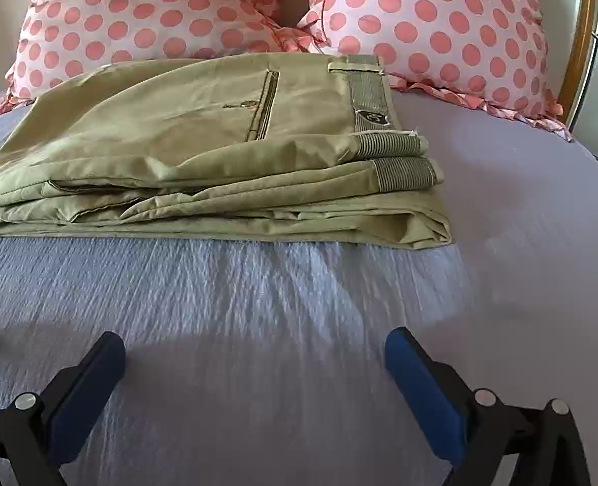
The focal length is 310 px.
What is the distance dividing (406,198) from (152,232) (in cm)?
12.6

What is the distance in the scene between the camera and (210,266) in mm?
137

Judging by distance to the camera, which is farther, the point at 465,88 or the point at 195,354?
the point at 465,88

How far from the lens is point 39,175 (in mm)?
118

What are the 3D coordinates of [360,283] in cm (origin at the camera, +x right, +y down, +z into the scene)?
(2.8, 1.8, 13.7)

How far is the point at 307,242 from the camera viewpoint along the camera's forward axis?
0.151m

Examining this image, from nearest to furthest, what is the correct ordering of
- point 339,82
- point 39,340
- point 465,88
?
point 39,340, point 339,82, point 465,88

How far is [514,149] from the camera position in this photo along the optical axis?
274mm

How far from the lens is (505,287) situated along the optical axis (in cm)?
14.3

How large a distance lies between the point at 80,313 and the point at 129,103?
18.9cm

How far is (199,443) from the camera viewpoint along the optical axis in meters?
0.085

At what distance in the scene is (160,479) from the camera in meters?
0.074

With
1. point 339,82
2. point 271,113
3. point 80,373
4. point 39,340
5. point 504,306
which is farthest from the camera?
point 339,82

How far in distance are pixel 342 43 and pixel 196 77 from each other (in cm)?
19.4

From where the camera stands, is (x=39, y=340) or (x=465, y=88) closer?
(x=39, y=340)

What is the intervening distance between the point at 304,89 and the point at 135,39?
24.8 cm

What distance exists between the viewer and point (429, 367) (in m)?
0.086

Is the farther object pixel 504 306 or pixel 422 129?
pixel 422 129

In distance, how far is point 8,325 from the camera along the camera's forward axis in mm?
97

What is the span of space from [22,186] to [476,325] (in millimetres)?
240

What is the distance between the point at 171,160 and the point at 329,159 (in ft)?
0.248

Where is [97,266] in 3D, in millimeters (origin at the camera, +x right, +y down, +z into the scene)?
(-97, 12, 129)

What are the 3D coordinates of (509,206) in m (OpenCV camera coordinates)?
(0.158, -0.027, 0.195)
